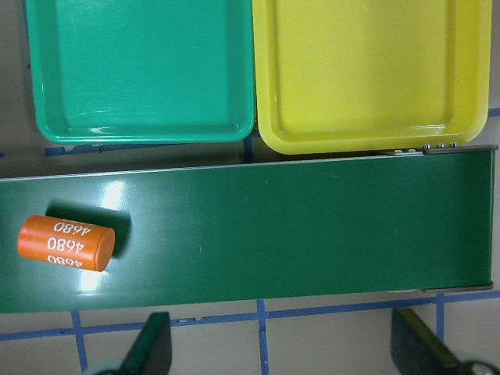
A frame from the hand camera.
Q1. Forward gap along the tool axis between gripper tips and the plain orange cylinder? Report lengths in mm. Tell me briefly.
A1. Roughly 210 millimetres ahead of the tips.

